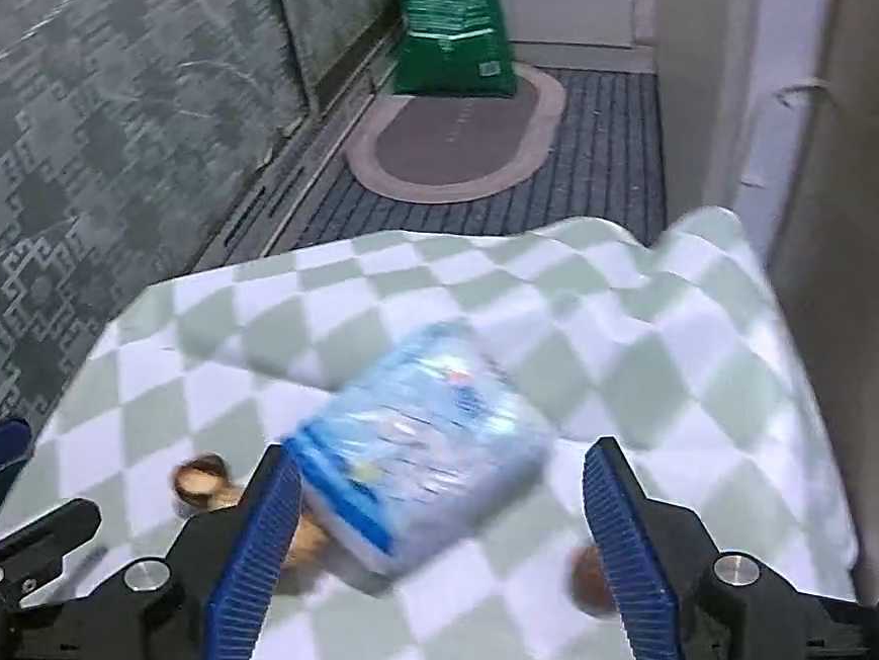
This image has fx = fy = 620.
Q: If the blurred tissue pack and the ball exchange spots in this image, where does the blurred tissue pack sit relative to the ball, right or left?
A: Right.
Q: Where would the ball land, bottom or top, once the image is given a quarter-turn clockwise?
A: Bottom.
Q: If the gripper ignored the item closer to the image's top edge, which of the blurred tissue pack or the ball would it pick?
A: The ball.
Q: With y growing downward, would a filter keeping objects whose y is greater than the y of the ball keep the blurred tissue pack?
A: No.
